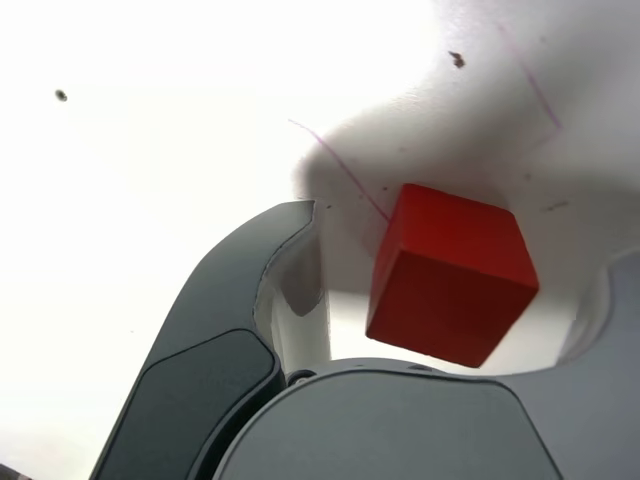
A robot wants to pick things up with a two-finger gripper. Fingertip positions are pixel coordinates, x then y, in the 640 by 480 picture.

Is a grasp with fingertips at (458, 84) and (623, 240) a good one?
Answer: No

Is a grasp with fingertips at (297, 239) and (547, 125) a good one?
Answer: No

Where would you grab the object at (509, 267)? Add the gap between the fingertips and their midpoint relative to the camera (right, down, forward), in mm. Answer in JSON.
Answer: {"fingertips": [[346, 227], [540, 274]], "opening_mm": 71, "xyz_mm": [45, 4, 140]}

